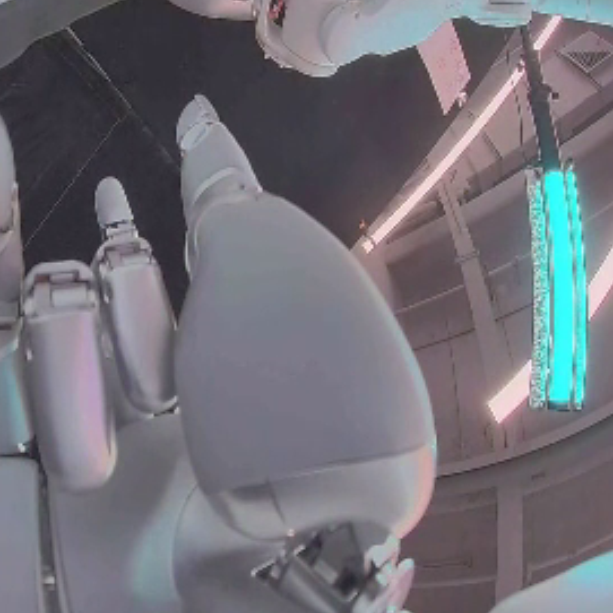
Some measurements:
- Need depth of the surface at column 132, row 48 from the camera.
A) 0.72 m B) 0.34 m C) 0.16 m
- A
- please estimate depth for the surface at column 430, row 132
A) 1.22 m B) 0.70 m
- A
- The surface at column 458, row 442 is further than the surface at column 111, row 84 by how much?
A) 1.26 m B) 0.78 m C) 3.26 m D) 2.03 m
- D
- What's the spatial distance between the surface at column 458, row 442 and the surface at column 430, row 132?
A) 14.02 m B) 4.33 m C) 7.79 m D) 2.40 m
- D
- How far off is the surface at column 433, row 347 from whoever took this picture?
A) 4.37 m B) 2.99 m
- B
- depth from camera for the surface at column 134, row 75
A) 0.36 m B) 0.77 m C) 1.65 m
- B
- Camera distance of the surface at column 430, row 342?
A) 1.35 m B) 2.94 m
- B
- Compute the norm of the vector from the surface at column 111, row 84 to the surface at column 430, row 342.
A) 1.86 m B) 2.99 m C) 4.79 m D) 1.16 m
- B
